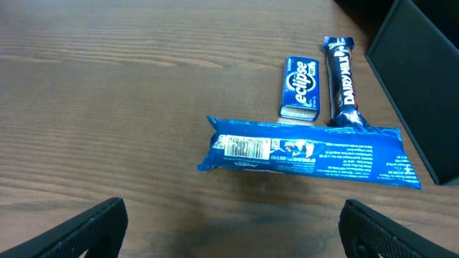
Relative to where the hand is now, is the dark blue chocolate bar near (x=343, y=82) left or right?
Right, judging by the image.
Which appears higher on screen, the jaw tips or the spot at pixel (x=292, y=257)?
The jaw tips are higher in the camera image.
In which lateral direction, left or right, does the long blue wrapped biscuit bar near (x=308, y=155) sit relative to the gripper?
Pretty sure it's right.
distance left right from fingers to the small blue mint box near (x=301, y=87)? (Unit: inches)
Close to 2.9 in right.
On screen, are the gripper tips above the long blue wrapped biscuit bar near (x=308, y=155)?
No.
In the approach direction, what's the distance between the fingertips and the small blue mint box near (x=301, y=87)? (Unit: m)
That'd be 0.169 m.
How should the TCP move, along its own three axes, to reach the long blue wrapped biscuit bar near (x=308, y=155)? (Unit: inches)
It's 2.4 in right, 1.1 in down and 3.4 in forward.
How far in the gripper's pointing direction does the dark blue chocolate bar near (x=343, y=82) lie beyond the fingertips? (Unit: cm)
Something like 16.6 cm.
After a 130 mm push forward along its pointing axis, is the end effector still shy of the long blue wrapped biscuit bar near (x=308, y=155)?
no
